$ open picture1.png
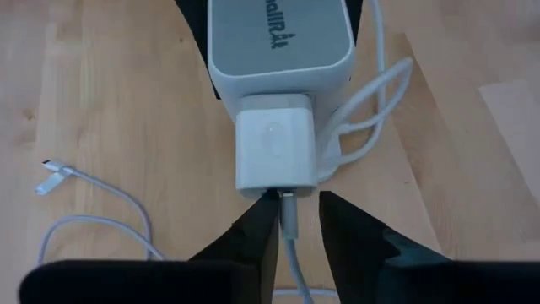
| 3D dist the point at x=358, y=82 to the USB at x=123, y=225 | 251 millimeters |
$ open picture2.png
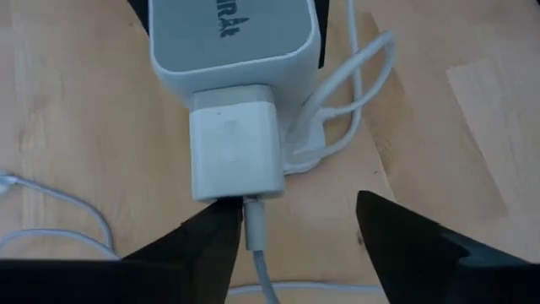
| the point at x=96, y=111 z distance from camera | 246 millimeters |
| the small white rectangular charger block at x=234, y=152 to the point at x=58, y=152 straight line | 228 millimeters |
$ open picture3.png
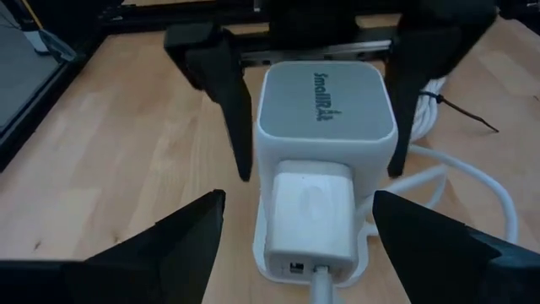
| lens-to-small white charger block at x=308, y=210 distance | 103 millimeters |
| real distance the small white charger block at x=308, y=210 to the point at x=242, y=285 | 141 millimeters |
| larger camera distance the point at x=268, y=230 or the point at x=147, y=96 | the point at x=147, y=96 |
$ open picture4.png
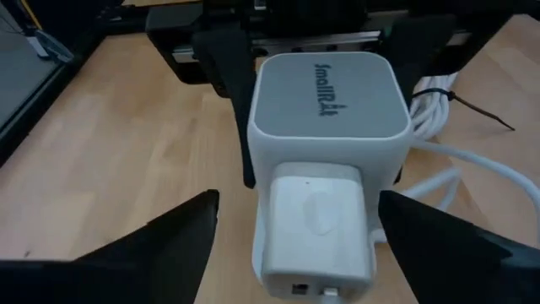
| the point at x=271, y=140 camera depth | 97 millimeters |
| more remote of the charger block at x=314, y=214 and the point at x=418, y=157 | the point at x=418, y=157 |
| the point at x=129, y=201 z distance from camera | 258 millimeters |
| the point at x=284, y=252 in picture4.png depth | 84 millimeters |
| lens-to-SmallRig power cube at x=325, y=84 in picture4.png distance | 113 millimeters |
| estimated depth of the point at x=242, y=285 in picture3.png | 212 millimeters |
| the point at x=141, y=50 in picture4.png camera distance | 454 millimeters |
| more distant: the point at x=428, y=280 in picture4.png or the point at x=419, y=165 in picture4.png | the point at x=419, y=165 in picture4.png |
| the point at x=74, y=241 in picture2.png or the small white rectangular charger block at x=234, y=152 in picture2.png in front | the small white rectangular charger block at x=234, y=152 in picture2.png |
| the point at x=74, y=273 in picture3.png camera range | 37 millimeters |
